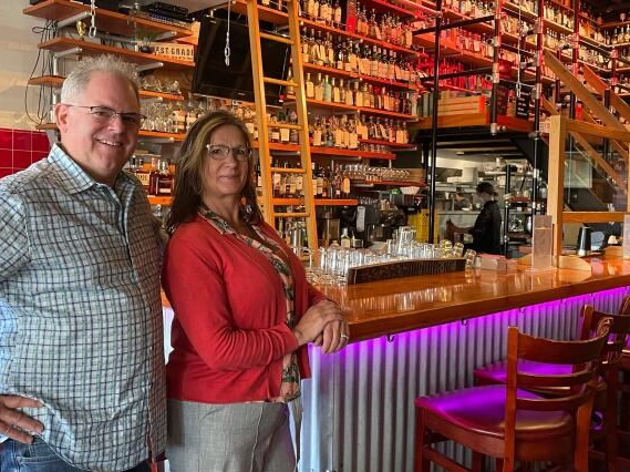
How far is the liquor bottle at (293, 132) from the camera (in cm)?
603.1
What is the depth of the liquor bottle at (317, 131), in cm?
619.9
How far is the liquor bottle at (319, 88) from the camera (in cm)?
629.3
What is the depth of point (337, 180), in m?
6.355
